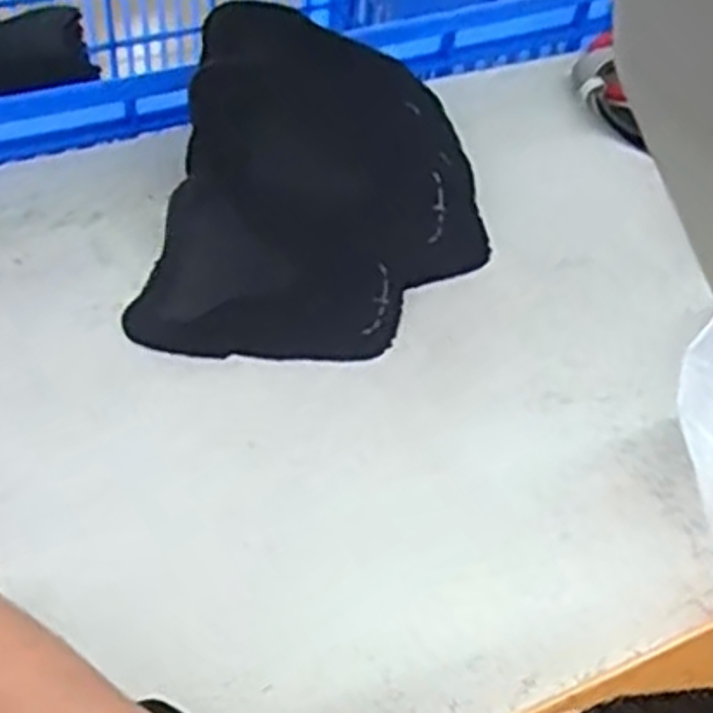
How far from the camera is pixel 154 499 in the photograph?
0.442 m

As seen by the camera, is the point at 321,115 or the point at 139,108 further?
the point at 139,108

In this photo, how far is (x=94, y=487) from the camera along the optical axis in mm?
447

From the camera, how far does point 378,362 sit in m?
0.516

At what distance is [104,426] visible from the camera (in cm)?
46.8

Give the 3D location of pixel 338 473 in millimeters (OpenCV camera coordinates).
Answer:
(-8, 51, 459)

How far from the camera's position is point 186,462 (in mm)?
456

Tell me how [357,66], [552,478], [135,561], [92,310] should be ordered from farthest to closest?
1. [357,66]
2. [92,310]
3. [552,478]
4. [135,561]

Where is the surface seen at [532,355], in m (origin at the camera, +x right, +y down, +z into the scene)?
(0.087, 0.000, 0.526)

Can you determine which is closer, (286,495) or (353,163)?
(286,495)

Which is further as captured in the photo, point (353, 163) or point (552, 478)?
point (353, 163)

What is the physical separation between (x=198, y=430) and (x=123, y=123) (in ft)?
0.897

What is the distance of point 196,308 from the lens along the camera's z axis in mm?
530

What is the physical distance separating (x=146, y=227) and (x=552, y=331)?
230 millimetres

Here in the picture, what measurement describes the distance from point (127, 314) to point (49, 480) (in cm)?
11.3

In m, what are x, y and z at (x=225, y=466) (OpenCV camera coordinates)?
(-0.057, 0.048, 0.456)

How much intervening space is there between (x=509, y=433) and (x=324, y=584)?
4.71 inches

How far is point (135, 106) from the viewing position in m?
0.650

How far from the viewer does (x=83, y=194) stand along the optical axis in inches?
23.90

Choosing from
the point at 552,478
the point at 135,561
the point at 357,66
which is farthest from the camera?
the point at 357,66

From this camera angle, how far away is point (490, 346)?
20.76 inches

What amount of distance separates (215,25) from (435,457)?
12.63 inches

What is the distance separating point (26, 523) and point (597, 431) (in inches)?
10.28
